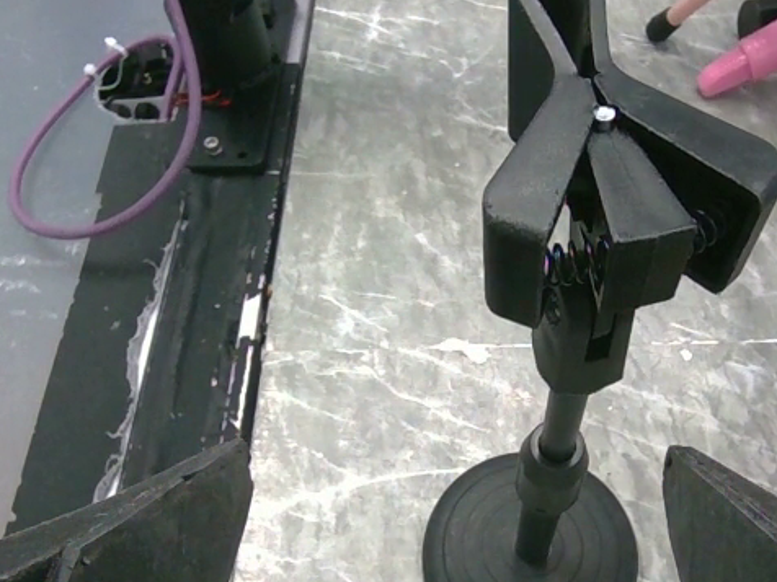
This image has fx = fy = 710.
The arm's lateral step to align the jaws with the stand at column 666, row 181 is 3.8 centimeters to the right.
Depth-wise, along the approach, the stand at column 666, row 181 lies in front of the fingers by 2.4 centimeters.
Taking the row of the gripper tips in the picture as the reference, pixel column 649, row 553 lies below it.
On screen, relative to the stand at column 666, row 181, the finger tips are lower.
